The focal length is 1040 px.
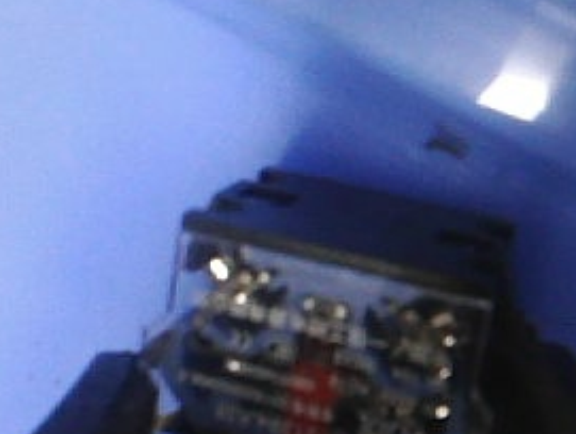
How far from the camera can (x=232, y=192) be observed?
0.404 ft

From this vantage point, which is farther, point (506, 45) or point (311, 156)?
point (311, 156)

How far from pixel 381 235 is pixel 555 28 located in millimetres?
30

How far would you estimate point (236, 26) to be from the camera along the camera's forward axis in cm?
14.2

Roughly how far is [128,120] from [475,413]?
0.07 metres

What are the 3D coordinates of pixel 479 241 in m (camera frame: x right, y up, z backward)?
(0.022, -0.003, -0.122)

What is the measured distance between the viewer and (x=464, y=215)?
133 millimetres

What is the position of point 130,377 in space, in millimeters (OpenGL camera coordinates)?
(-17, -17, -113)

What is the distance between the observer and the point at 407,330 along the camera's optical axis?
10.7 centimetres

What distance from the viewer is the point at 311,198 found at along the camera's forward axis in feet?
0.42

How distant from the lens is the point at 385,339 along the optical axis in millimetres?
107

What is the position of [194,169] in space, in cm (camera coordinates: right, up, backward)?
(-1.3, 0.7, -14.9)

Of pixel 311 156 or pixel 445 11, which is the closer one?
pixel 445 11

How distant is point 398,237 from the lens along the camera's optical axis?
0.385ft

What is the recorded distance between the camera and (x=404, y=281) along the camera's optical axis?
0.349 feet

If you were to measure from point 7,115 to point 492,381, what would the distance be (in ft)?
0.27

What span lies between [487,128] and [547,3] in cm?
1.4

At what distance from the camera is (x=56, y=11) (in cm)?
15.1

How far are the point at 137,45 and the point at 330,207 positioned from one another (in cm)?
4.2

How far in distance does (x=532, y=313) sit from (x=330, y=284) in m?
0.04
